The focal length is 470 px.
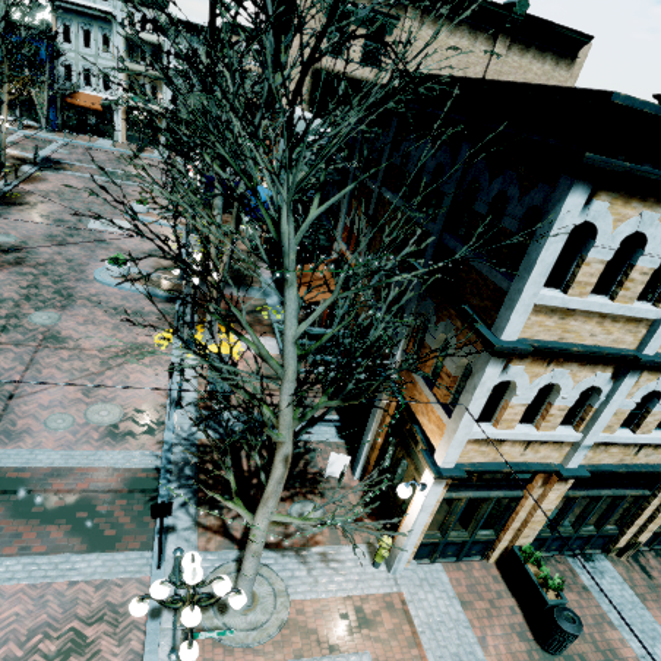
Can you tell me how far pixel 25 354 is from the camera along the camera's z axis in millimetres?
14702

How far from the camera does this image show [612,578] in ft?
38.4

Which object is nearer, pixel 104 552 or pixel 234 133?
pixel 234 133

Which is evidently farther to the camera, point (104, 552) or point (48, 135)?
point (48, 135)

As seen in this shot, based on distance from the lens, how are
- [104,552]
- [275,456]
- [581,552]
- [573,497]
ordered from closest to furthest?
1. [275,456]
2. [104,552]
3. [573,497]
4. [581,552]

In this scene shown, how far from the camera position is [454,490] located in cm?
987

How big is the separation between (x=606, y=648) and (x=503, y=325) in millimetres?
8208

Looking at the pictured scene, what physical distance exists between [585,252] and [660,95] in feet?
177

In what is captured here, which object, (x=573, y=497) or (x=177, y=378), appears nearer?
(x=573, y=497)

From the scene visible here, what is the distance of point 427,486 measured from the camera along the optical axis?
916 cm

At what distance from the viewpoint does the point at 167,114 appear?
47760 mm

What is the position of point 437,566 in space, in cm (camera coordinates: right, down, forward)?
(258, 570, 1080)

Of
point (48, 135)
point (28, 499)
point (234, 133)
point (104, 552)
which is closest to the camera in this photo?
point (234, 133)

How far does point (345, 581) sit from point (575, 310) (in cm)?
722

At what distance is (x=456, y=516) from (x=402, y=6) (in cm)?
2356

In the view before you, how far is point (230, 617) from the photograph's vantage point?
28.2 feet

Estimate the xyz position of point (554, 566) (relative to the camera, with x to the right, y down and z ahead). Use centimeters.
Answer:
(578, 612, 1166)

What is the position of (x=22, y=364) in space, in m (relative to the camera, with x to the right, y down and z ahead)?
(-9.53, 1.11, 14.22)

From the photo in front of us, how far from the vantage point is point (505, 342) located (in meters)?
7.55

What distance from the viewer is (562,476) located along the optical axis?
9547 millimetres

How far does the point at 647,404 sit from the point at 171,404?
12.1 m

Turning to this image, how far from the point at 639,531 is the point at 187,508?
1164 centimetres

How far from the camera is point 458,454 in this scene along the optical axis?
345 inches
